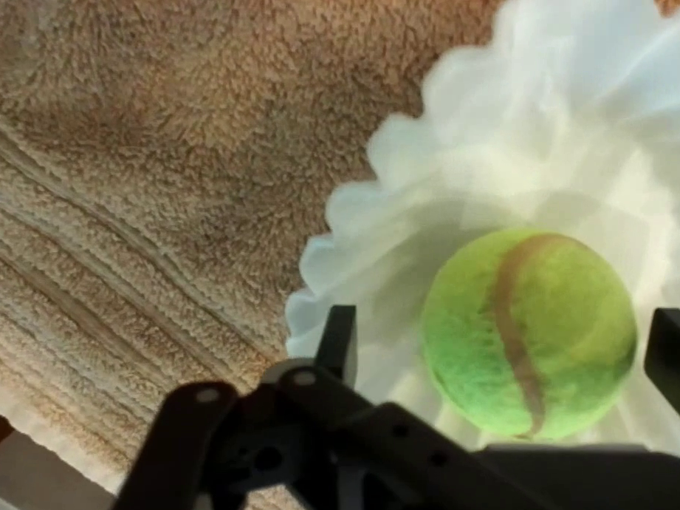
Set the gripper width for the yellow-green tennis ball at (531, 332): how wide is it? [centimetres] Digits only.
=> 6
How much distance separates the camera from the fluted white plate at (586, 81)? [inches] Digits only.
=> 5
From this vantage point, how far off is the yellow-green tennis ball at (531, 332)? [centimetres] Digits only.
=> 14
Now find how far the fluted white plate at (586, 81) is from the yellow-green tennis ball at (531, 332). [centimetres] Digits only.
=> 7
